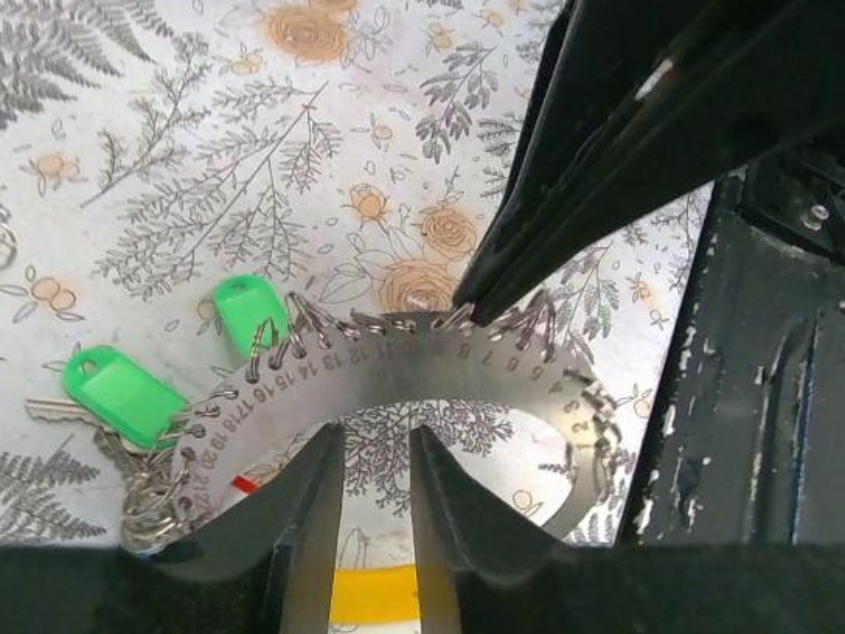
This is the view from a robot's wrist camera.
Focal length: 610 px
Hey, the gripper's getting a bit close to the green tag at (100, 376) — which way should it scoot sideways to back off?
[a] left
[b] right
[b]
Does a 8 centimetres forward stroke of the gripper leave the fingertips short of the green tag?
[a] Yes
[b] No
[b]
